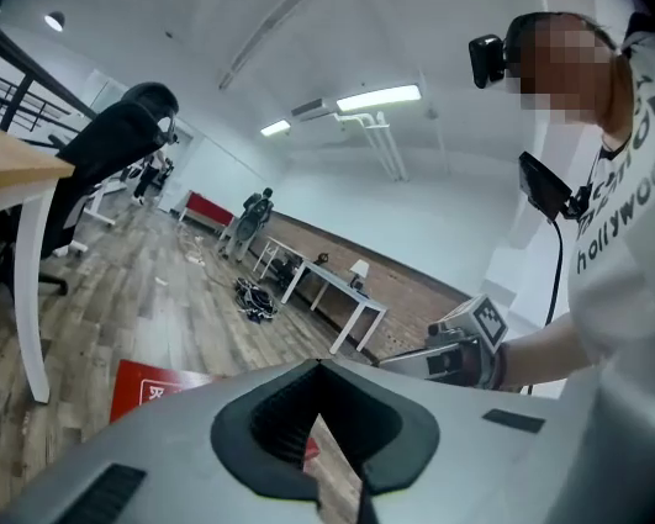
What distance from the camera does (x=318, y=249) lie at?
3.685m

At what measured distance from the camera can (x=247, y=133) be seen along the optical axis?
4.369 meters

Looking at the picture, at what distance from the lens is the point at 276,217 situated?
4951 millimetres

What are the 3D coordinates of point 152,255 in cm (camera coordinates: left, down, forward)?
(183.3, -7.9, 149.9)

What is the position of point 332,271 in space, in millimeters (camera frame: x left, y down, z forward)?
(-90, 177, 3333)

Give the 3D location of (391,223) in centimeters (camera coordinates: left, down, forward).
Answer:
(-102.3, -61.1, 289.1)

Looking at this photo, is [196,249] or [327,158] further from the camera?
[327,158]

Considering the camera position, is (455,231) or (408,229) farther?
(408,229)

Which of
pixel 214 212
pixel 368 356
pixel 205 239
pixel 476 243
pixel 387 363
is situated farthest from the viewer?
pixel 214 212

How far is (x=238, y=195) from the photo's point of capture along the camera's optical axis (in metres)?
4.881

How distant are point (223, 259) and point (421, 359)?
3.427 metres

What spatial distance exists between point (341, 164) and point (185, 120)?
4063 millimetres

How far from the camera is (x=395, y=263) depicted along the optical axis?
273.7cm

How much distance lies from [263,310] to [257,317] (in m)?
0.123

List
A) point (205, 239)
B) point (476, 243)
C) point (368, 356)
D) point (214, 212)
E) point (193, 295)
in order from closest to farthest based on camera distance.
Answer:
point (193, 295)
point (476, 243)
point (368, 356)
point (205, 239)
point (214, 212)

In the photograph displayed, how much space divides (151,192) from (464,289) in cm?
746.0

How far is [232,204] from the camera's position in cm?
484.6

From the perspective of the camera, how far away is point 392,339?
2.372 metres

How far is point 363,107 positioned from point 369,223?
1793mm

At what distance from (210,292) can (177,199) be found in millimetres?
3713

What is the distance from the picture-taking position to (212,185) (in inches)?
170.28

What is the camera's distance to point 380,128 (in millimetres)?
2231

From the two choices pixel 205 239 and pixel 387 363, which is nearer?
pixel 387 363
